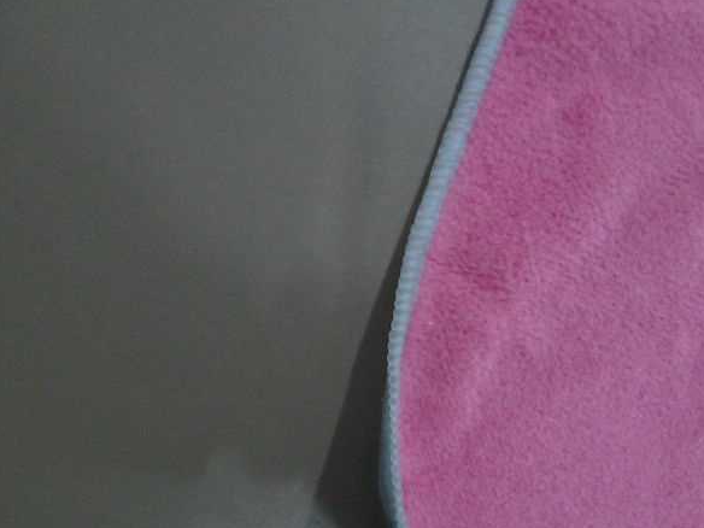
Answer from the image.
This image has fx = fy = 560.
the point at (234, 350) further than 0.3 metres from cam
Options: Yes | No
No

